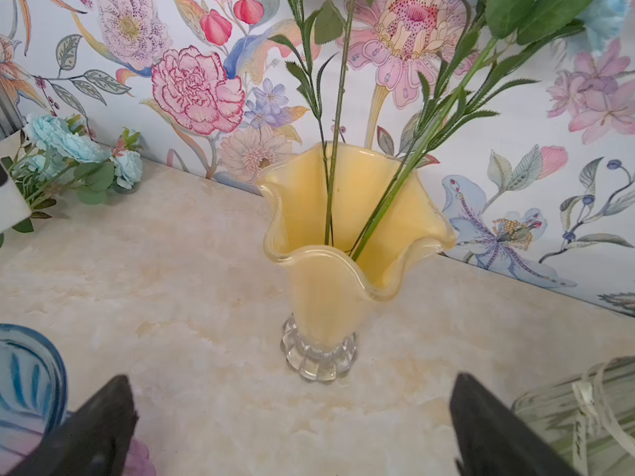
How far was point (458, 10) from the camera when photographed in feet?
1.10

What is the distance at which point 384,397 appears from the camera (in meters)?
0.41

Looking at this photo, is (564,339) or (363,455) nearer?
(363,455)

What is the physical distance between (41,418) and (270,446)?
0.23 meters

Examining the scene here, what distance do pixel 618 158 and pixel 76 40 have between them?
0.73 metres

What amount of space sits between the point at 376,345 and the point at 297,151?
266mm

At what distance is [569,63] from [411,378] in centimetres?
34.9

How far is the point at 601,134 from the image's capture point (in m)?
0.38

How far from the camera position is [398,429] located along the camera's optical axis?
1.282 feet

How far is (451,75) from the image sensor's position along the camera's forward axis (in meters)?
0.28

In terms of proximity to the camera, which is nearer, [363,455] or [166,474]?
[166,474]

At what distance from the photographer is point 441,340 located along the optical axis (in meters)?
0.46

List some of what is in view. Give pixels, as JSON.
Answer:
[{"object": "wavy-rimmed yellow glass vase", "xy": [322, 292]}]

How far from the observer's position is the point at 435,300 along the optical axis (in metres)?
0.49

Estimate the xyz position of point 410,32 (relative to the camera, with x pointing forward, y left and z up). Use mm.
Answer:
(358, -97, 205)

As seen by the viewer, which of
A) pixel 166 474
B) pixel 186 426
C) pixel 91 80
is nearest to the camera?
pixel 166 474

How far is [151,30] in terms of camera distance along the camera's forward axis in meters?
0.43

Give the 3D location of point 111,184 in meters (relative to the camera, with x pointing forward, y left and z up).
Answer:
(0.503, 0.319, 0.079)
